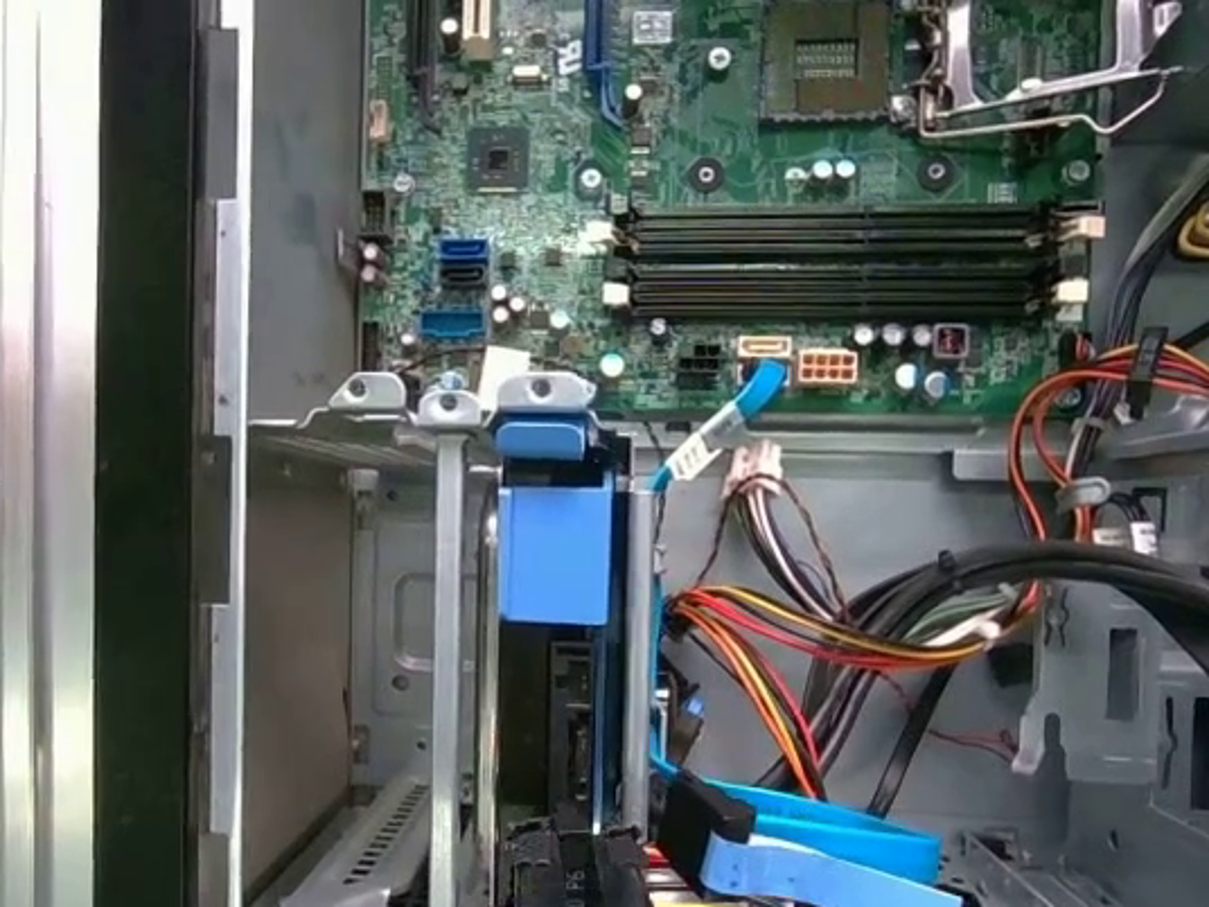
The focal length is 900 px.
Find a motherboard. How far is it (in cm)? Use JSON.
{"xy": [652, 195], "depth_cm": 31.0}
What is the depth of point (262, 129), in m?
0.236
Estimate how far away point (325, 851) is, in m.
0.254
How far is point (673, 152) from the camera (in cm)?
30.9
